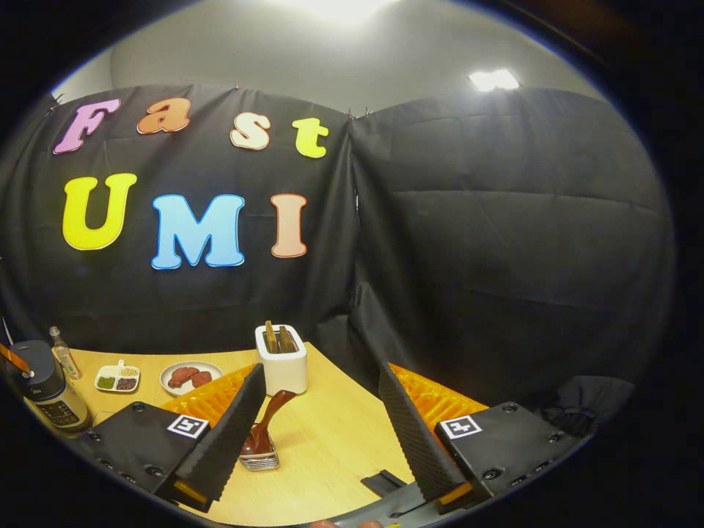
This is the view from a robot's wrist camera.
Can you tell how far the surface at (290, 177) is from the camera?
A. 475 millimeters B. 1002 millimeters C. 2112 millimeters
B. 1002 millimeters
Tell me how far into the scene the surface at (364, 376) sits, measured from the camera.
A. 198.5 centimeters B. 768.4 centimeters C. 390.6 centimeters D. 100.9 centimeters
D. 100.9 centimeters
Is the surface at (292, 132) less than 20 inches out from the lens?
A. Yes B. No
B. No
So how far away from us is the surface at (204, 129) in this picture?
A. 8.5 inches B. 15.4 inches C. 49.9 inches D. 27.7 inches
D. 27.7 inches
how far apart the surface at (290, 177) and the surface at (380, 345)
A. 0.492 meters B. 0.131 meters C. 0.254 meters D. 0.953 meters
D. 0.953 meters
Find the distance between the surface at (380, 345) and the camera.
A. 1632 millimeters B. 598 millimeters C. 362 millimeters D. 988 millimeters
D. 988 millimeters
